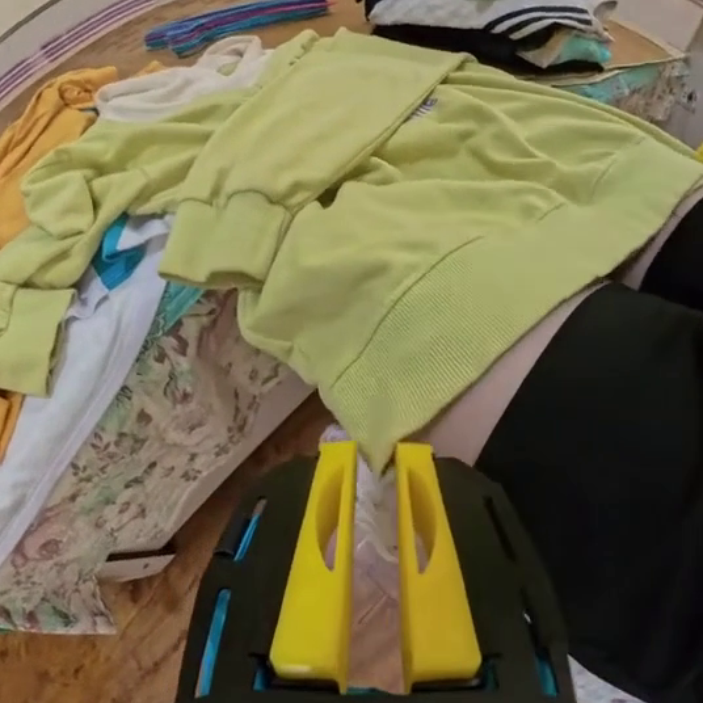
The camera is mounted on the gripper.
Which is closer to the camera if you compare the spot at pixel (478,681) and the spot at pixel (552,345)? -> the spot at pixel (478,681)
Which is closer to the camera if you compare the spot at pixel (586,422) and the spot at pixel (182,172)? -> the spot at pixel (586,422)
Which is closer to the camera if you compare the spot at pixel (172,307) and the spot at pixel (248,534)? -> the spot at pixel (248,534)
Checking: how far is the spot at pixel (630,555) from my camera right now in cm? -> 13.1 cm
